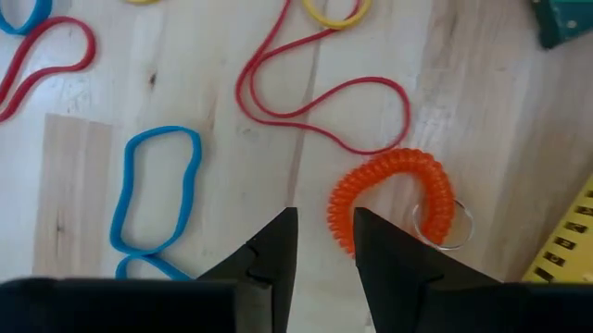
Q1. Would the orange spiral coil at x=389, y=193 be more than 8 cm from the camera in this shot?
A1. yes

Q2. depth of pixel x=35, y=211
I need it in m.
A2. 0.16 m

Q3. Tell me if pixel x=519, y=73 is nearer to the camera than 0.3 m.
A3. yes

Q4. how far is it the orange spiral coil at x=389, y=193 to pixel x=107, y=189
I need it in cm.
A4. 14 cm

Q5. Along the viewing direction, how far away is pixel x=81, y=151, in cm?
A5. 15 cm

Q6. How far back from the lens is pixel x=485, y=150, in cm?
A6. 13 cm

